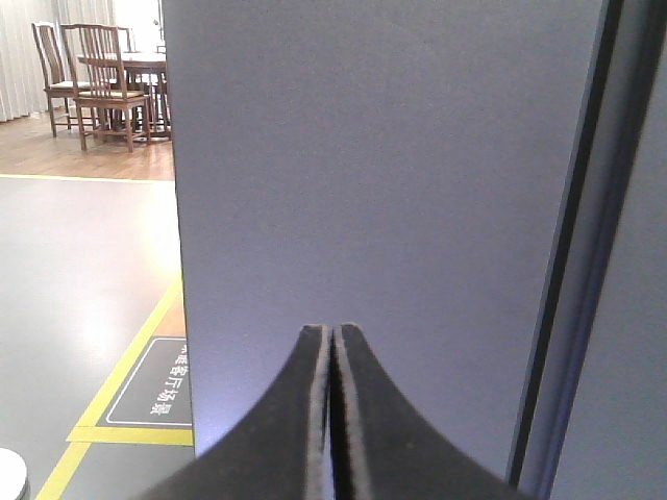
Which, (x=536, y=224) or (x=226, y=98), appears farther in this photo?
(x=536, y=224)

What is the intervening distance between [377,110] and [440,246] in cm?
15.0

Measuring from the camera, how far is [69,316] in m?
1.997

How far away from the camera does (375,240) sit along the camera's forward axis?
0.513m

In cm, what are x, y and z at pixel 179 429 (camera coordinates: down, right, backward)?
(54.9, -42.6, -144.0)

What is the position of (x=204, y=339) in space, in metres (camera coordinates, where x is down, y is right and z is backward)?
(0.113, -0.136, -0.547)

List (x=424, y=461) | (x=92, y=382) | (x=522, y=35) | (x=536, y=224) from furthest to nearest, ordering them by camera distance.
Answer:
(x=92, y=382)
(x=536, y=224)
(x=522, y=35)
(x=424, y=461)

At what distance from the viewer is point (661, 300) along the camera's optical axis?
0.523m

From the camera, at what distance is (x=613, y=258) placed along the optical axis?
51.1 centimetres

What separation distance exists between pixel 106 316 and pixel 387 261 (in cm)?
177.3

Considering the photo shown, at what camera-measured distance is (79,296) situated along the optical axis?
214.8cm

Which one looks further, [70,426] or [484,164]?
[70,426]

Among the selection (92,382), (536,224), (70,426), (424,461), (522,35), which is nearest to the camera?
(424,461)

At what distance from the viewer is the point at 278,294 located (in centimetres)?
52.8

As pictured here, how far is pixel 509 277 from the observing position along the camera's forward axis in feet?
1.744

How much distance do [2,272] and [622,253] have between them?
8.378 ft

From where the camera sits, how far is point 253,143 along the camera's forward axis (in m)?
0.479

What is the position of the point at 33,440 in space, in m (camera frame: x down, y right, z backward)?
(0.560, -0.806, -1.395)

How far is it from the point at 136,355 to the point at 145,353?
0.100ft

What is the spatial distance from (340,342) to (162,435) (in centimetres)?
149.1

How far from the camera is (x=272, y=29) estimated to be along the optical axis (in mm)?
447

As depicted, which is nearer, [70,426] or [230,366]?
[230,366]

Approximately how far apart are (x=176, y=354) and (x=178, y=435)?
39.2 centimetres
